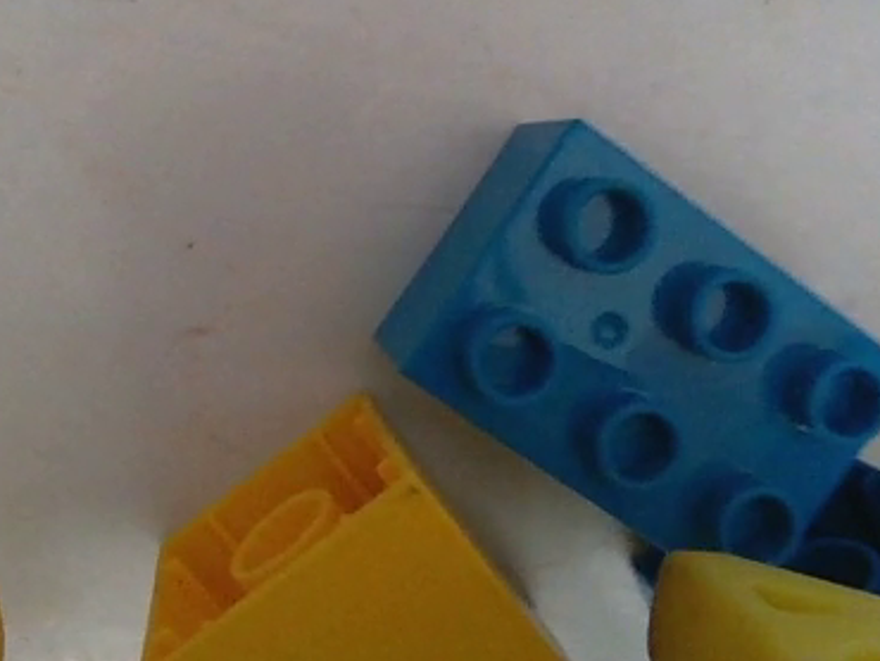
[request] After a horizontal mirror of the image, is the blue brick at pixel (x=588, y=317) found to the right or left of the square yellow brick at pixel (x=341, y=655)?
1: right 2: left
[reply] 2
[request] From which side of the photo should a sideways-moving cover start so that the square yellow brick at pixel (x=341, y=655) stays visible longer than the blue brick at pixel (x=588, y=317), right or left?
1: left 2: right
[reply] 2
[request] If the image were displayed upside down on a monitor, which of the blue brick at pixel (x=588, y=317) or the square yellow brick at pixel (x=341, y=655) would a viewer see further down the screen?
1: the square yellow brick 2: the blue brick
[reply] 2
